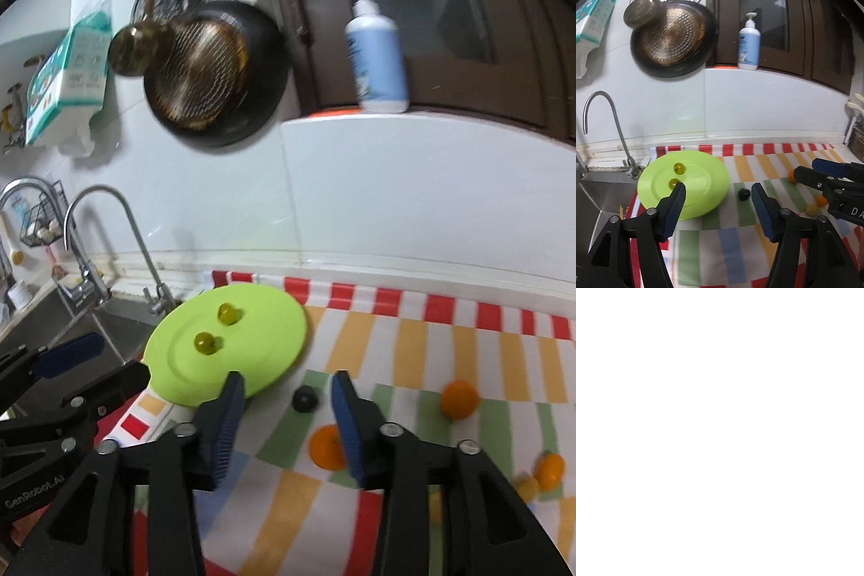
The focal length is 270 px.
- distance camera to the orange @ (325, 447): 7 inches
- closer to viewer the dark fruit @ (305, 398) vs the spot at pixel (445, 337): The dark fruit @ (305, 398)
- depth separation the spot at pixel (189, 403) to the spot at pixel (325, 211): 4 inches
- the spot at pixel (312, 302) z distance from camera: 16 inches
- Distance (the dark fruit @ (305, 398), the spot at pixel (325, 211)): 9 inches
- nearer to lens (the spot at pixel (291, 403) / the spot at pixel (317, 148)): The spot at pixel (291, 403)
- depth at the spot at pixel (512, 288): 11 inches
